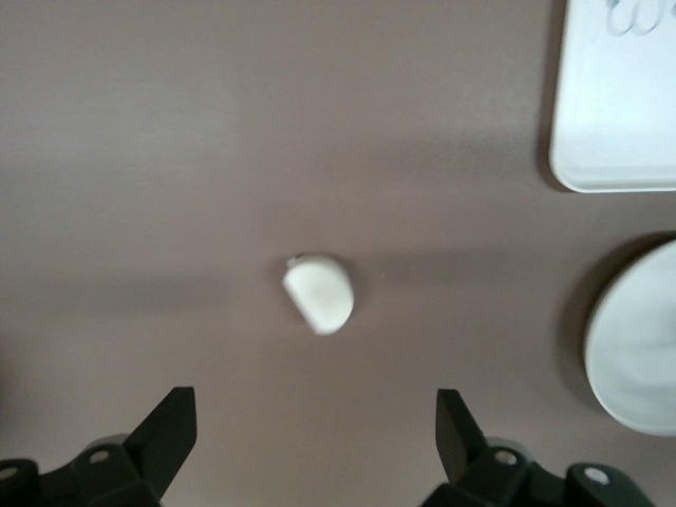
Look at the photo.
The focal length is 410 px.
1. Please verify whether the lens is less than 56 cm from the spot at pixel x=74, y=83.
Yep
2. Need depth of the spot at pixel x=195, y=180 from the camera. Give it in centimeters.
33.0
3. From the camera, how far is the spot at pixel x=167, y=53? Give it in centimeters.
30.4
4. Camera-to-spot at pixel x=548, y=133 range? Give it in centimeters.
34.0
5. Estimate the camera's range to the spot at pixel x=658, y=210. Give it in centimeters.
36.6
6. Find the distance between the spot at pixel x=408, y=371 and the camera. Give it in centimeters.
39.1
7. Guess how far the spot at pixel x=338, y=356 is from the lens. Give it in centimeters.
38.2
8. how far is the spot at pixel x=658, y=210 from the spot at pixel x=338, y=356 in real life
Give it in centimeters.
31.9
